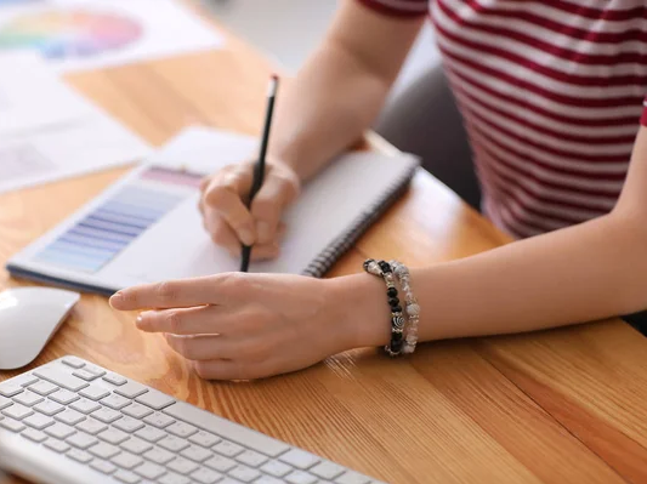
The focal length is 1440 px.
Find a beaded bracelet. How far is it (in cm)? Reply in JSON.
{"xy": [392, 302], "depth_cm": 87.9}
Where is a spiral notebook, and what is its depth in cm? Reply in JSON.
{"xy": [175, 226], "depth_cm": 100.7}
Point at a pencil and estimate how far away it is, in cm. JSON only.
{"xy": [260, 159], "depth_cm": 100.2}
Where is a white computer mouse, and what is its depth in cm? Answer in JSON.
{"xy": [20, 325], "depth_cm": 88.3}
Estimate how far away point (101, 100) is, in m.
1.219
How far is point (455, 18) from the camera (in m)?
1.085
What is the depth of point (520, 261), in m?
0.899
